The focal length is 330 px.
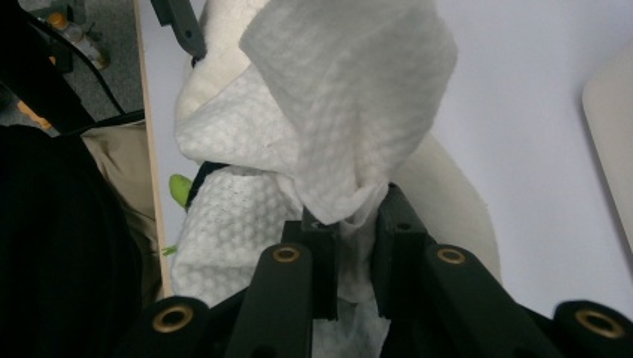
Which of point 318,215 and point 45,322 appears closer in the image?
point 318,215

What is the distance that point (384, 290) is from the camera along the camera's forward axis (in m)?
0.079

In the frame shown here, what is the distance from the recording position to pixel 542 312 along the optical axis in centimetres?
21.4

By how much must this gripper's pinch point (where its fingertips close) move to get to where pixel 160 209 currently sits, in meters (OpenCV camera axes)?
(-0.129, 0.017, 0.138)

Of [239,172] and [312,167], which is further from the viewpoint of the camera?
[239,172]

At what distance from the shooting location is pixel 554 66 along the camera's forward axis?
0.903ft

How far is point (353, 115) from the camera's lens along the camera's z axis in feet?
0.248

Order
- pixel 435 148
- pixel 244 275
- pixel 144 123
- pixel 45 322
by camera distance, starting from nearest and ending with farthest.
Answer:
pixel 244 275 → pixel 435 148 → pixel 45 322 → pixel 144 123

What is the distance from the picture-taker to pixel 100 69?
1.101 metres

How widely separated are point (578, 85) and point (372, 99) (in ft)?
0.948

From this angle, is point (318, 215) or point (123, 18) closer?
point (318, 215)

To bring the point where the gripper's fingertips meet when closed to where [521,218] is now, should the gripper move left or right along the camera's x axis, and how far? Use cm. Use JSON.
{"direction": "right", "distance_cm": 14.1}

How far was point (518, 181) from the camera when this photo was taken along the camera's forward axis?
24.4 cm

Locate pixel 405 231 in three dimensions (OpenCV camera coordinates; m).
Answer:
(0.020, 0.012, 0.074)

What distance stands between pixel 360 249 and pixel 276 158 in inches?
1.38

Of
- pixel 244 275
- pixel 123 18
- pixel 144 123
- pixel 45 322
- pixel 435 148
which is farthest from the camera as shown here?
pixel 123 18

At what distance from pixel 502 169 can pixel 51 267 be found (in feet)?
1.265

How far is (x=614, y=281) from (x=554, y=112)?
131 mm

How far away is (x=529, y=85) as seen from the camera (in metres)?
0.270

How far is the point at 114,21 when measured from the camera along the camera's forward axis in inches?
46.12

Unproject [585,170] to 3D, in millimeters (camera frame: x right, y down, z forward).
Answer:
(204, -6, 244)

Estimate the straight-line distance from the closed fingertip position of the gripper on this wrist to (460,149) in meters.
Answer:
0.178

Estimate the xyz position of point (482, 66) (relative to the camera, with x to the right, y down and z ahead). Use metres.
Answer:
(0.144, -0.097, 0.278)

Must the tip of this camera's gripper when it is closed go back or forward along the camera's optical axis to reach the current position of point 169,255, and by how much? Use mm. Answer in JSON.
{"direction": "forward", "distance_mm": 123}

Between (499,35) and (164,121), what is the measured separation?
0.302 meters

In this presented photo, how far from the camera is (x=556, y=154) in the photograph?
0.818ft
